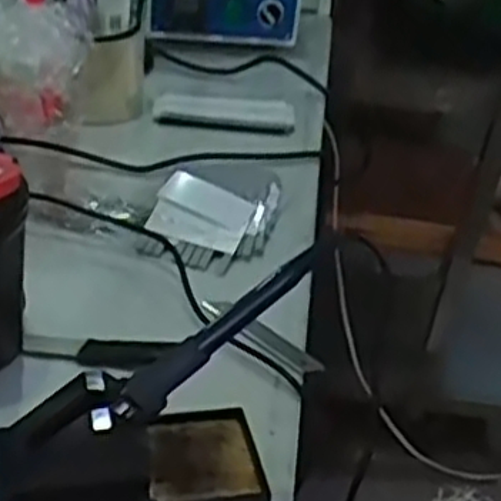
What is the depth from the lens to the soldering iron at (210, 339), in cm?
48.7
